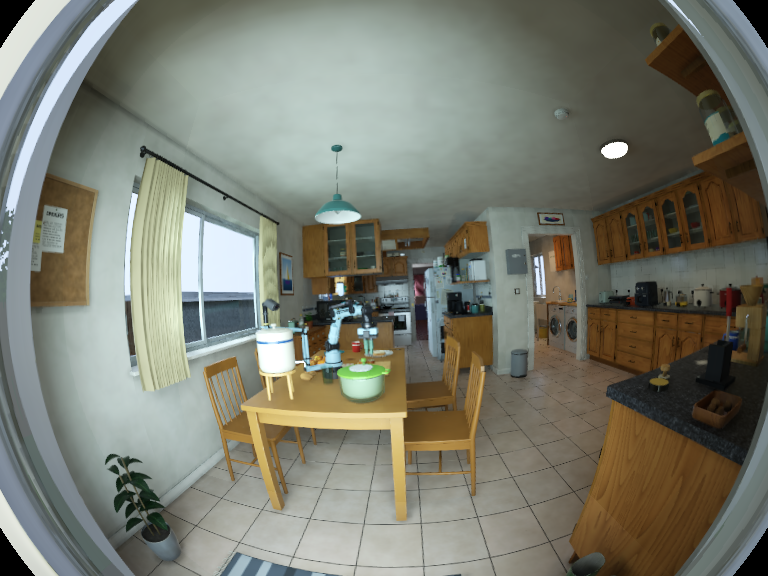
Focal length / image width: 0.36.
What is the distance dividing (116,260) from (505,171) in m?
3.27

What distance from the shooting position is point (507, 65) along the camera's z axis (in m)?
1.01

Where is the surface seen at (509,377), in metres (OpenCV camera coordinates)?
(1.765, 1.259, 3.420)

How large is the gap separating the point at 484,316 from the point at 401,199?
2077mm

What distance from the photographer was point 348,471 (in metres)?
1.67

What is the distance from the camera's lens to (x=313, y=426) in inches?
47.11

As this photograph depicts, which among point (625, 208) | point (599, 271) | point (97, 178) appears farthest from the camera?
point (599, 271)

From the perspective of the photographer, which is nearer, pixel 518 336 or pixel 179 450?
pixel 179 450

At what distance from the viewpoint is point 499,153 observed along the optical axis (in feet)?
6.79

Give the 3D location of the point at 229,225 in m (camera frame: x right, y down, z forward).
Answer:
(-1.539, -0.622, 2.370)

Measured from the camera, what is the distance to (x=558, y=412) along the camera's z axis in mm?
2117

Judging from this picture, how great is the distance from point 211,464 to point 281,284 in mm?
2292

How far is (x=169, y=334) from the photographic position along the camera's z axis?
1256 millimetres

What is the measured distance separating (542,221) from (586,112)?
8.355 ft

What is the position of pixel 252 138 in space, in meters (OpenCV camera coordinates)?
(-0.955, -1.086, 1.617)

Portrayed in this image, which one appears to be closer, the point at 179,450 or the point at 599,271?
the point at 179,450

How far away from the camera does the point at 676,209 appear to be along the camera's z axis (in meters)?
1.72

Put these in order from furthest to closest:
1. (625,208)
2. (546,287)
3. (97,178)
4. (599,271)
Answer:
(546,287)
(599,271)
(625,208)
(97,178)

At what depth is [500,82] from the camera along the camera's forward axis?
45.96 inches

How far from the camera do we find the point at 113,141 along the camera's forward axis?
32.57 inches

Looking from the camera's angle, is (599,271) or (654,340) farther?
(599,271)

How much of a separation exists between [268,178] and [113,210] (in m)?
1.58

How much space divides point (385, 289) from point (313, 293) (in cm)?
289.4
